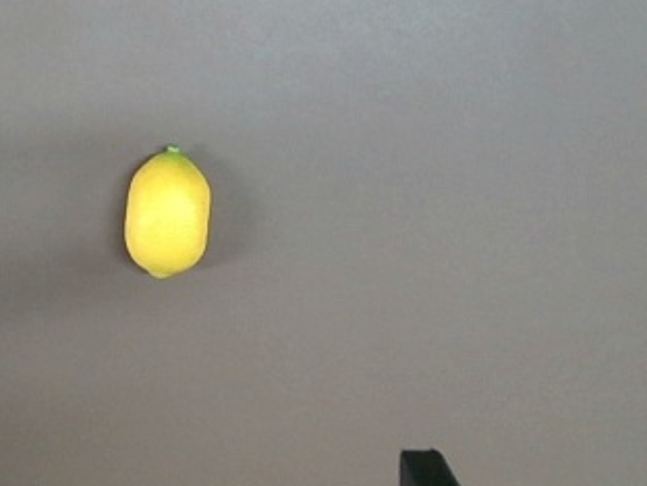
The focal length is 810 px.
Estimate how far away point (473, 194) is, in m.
0.603
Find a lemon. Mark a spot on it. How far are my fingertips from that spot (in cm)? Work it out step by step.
Where the fingertips would meet: pixel (166, 464), depth ≈ 16.4 cm
Lemon: pixel (169, 190), depth ≈ 54.5 cm
Forward = object depth − fingertip depth = 54.5 − 16.4 = 38.1 cm
Right of the fingertips ≈ -2.3 cm
Down from the fingertips ≈ -4.7 cm
Distance = √(forward² + right² + down²) = √(38.1² + (-2.3)² + (-4.7)²) = 38.5 cm
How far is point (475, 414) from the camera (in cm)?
63.2
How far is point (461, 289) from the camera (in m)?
0.615
